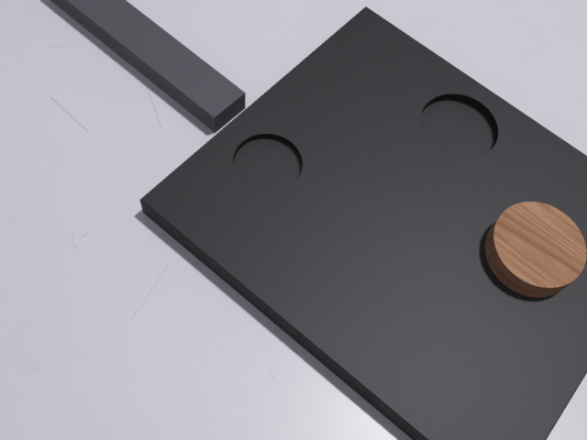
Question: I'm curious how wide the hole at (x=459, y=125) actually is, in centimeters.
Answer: approx. 3.5 cm

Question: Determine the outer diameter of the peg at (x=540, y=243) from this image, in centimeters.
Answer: approx. 3.7 cm

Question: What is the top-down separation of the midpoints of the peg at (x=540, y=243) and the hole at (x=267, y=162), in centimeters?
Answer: approx. 11.1 cm

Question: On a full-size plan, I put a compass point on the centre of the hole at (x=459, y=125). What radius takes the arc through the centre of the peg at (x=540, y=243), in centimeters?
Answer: approx. 6.5 cm

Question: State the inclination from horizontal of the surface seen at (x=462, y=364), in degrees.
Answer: approx. 0 deg

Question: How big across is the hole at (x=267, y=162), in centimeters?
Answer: approx. 2.8 cm

